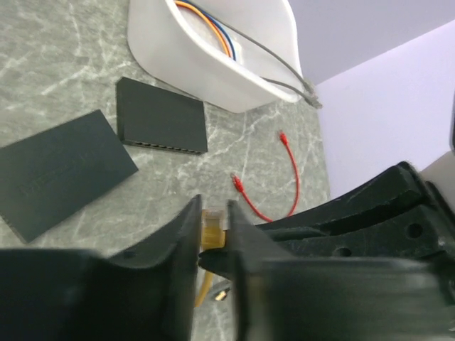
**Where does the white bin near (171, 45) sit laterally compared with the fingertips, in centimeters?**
left 7.6

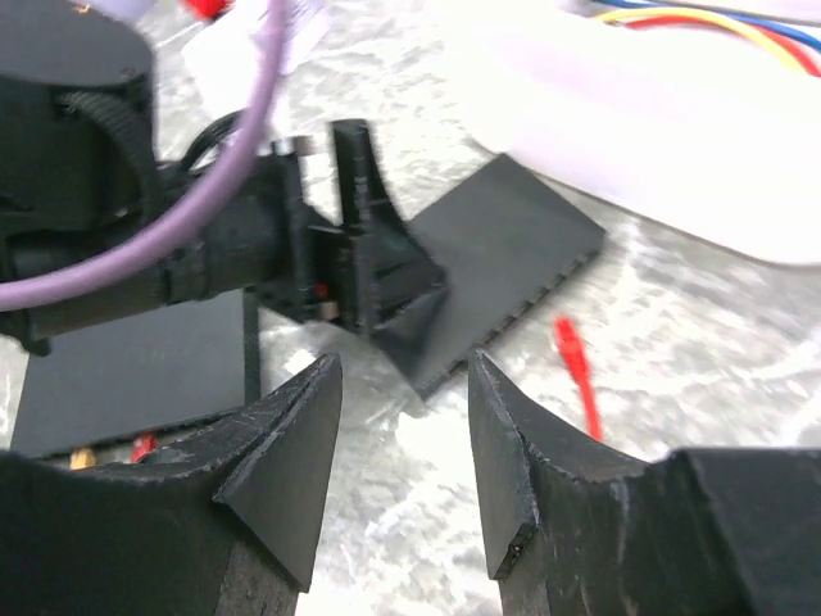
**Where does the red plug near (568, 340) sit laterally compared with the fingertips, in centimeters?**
right 9.5

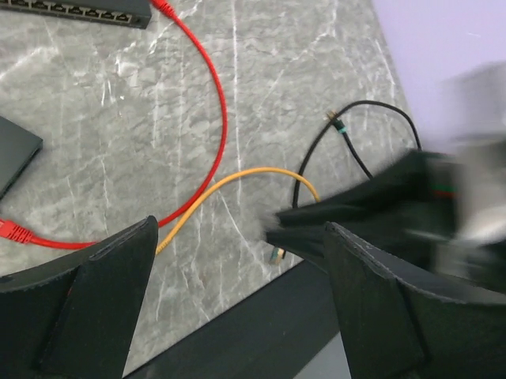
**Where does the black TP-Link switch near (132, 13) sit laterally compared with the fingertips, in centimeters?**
left 12.1

